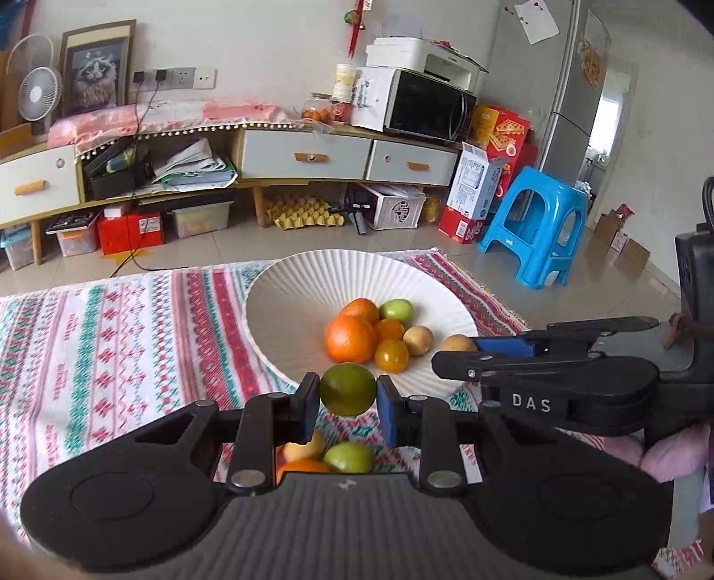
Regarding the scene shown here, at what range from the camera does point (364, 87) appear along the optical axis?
1127mm

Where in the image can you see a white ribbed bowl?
(285, 304)

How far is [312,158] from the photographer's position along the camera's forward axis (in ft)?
3.53

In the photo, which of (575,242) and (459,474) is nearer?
(459,474)

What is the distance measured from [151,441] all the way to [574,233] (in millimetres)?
1665

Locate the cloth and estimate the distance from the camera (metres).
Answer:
(111,348), 0.244 metres

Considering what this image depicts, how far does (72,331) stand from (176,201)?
2.807 ft

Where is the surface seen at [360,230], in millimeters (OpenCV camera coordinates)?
(54, -294, 1292)

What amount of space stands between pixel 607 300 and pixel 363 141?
58.80 inches

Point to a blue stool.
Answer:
(537, 225)

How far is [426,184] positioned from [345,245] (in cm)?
51.0

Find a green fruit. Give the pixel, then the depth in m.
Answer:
(347,389), 0.145 m

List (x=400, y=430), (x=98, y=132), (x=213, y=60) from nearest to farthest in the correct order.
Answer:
(x=400, y=430)
(x=98, y=132)
(x=213, y=60)

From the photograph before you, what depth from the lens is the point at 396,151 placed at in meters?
1.21

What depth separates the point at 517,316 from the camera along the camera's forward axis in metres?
0.40

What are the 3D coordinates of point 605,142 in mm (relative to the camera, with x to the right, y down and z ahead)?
(3619, -2284, 3174)

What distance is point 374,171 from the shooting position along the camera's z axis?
4.040ft

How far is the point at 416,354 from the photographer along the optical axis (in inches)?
11.28

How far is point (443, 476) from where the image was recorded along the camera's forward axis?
0.200ft

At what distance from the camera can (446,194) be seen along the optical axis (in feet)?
4.84
